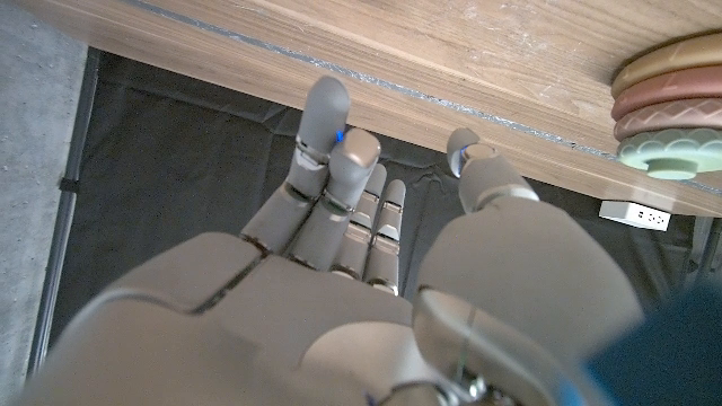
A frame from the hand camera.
### What's the range from the camera to pixel (132, 111)? Write numbers in words.
twenty-one inches

### Depth to pixel (610, 36), please. Write numbers in words.
seven inches

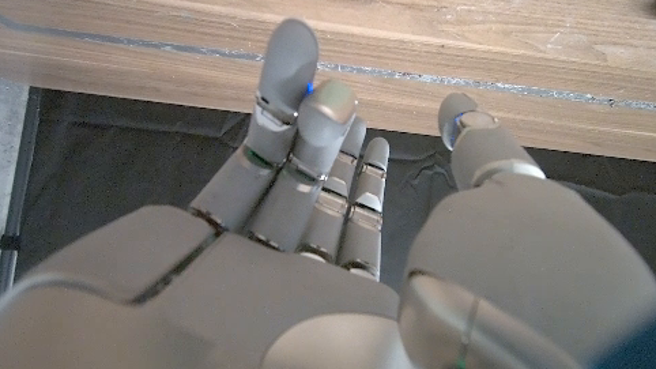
### What's the range from the camera to pixel (357, 4)? Write numbers in words.
nine inches

### Depth to pixel (199, 94), please. Write numbers in words.
nineteen inches

